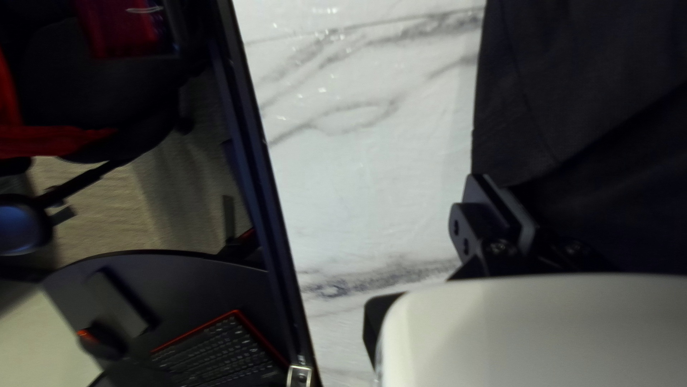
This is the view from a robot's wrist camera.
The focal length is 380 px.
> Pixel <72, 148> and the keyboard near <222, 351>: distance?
They're about 46.8 centimeters apart.
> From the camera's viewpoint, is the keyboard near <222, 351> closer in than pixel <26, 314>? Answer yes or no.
yes
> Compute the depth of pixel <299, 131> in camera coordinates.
Maybe 20.9 centimeters.
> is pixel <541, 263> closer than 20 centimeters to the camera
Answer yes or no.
yes
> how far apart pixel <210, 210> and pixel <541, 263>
My estimate is 149.1 centimeters.
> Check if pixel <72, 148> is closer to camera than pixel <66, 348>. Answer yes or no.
yes
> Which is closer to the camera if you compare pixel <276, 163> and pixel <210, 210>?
Looks like pixel <276, 163>.
